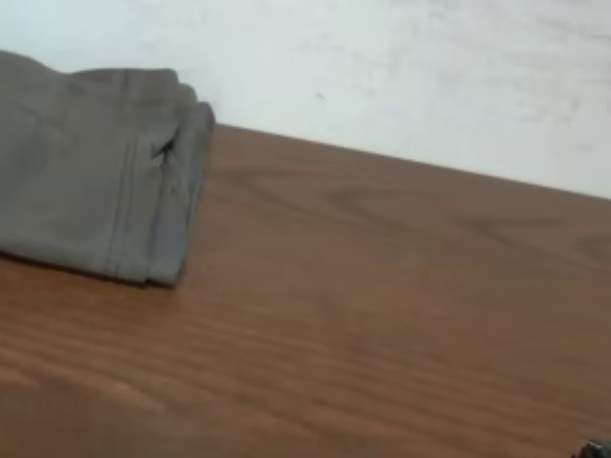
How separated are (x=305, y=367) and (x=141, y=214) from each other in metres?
0.138

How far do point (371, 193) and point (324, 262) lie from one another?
120mm

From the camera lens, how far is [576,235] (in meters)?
0.563

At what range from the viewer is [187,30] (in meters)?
0.562

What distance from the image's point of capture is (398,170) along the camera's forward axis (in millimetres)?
598

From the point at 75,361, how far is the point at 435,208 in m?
0.326

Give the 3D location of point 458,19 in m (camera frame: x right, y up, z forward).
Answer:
(0.123, 0.169, 0.560)

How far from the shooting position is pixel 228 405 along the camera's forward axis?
1.074ft

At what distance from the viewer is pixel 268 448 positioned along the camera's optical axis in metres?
0.309

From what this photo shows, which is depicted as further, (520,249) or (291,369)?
(520,249)

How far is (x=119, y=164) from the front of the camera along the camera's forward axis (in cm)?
43.1

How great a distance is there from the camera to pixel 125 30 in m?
0.562

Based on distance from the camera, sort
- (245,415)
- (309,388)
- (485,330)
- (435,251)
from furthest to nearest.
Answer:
(435,251) → (485,330) → (309,388) → (245,415)

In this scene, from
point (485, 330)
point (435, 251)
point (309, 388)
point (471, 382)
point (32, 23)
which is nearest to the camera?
point (309, 388)

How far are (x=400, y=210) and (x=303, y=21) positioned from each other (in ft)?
0.575

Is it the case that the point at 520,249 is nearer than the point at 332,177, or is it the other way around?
the point at 520,249

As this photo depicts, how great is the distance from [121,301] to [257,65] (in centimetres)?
27.9

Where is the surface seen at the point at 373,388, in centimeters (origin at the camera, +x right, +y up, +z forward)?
(3.5, -8.5, 36.0)

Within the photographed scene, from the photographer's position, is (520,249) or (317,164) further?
(317,164)

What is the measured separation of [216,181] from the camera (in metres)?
0.516

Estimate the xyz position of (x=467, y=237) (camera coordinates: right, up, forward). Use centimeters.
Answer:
(12.1, -0.7, 52.1)

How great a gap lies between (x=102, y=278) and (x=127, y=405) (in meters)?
0.099

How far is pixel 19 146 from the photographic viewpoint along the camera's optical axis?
426 millimetres
